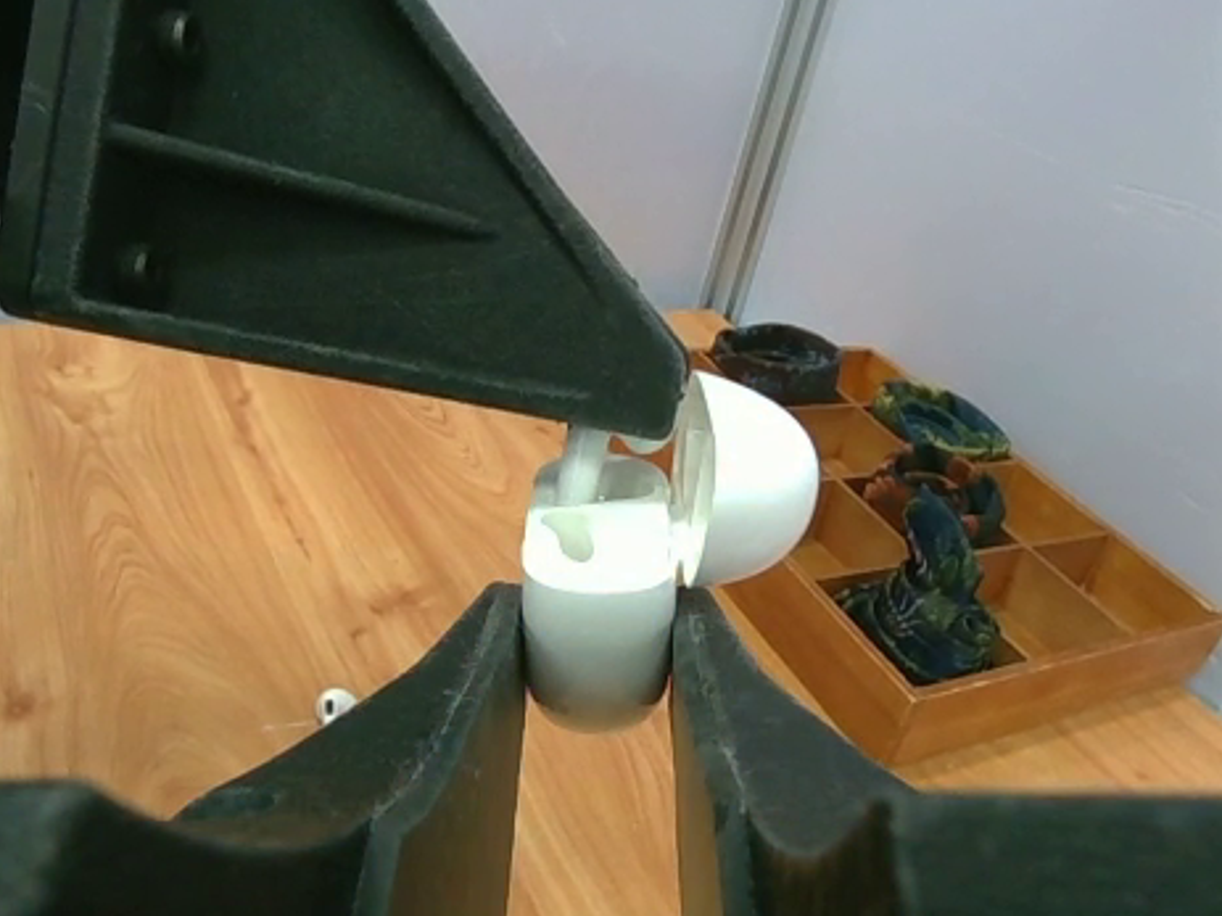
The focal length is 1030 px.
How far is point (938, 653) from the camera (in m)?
0.493
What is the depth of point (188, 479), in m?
0.561
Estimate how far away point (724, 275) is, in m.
0.963
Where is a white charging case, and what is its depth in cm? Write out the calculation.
Position in the image: (608, 560)
Opposite edges: (528, 666), (763, 399)
Span in pixels = sqrt((763 - 528)^2 + (666 - 399)^2) = 356 px
True span: about 4.8 cm
Depth = focal length * true span / span in pixels = 1030 * 4.8 / 356 = 13.9 cm
